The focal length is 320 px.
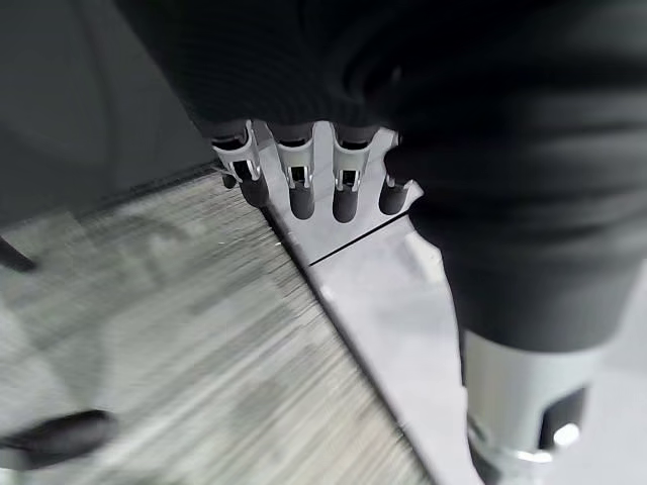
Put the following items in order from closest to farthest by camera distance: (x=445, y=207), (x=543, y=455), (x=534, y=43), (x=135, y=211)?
(x=534, y=43)
(x=445, y=207)
(x=543, y=455)
(x=135, y=211)

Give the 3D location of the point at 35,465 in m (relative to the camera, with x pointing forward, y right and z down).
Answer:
(0.450, -0.426, 0.296)

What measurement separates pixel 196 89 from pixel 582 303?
101 millimetres

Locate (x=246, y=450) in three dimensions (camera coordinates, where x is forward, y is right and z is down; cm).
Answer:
(59.4, -15.8, 35.4)

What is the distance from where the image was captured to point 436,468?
25.13 inches

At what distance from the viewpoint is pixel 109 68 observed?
293 mm

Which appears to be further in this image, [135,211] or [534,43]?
[135,211]

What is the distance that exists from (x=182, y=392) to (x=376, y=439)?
16.85 inches

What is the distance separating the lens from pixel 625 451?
360 mm

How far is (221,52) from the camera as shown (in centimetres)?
6.8

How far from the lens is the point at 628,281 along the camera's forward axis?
0.061 meters

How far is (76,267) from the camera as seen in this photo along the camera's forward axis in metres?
0.533

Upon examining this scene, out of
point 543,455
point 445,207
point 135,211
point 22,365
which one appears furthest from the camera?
point 135,211

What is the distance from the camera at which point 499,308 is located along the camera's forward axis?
0.230ft

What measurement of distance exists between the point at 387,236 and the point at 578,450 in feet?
1.227

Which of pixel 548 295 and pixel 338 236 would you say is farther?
pixel 338 236

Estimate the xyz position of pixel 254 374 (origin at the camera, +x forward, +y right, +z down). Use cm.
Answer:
(62.6, -15.1, 22.5)

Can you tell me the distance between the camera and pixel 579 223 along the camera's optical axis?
5.5 cm

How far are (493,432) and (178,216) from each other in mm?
655

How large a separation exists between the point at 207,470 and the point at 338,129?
0.641 m

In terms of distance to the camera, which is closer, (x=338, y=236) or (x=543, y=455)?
(x=543, y=455)

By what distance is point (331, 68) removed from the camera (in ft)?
0.212
